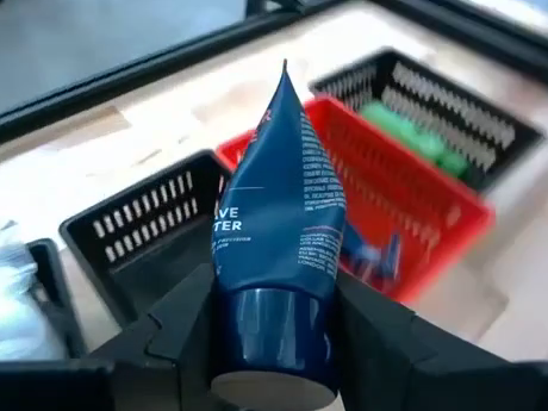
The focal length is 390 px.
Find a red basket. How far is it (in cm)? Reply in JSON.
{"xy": [408, 200], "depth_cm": 29.1}
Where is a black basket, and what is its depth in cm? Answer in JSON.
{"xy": [484, 134], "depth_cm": 32.8}
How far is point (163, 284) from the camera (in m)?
0.26
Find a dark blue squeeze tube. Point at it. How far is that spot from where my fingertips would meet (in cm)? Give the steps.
Where the fingertips would meet: pixel (267, 282), depth ~ 11.0 cm
Dark blue squeeze tube: pixel (280, 217), depth ~ 10.3 cm
Ahead = object depth - fingertip depth = 10.3 - 11.0 = -0.7 cm
Right of the fingertips ~ 0.3 cm
Down from the fingertips ~ -1.8 cm
Distance = sqrt(ahead**2 + right**2 + down**2) = sqrt((-0.7)**2 + 0.3**2 + (-1.8)**2) = 2.0 cm
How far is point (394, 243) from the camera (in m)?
0.27
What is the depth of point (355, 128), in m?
0.30
